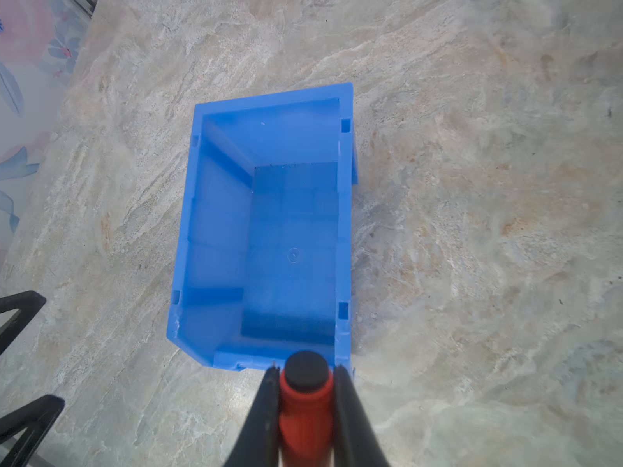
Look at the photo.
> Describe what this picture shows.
An empty blue plastic bin sits on a marbled surface, with a red, black-tipped object at the bottom of the view and black prongs at the left edge.
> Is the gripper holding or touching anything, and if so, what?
Apparently a red object with a black tip.
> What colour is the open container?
The open container is blue.
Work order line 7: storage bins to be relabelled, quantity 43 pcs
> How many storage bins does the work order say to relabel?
The work order says to relabel 43 pcs.
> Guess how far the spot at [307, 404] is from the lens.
2.9 inches
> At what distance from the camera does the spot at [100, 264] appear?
15.4 inches
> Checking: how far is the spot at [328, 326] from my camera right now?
11.7 inches
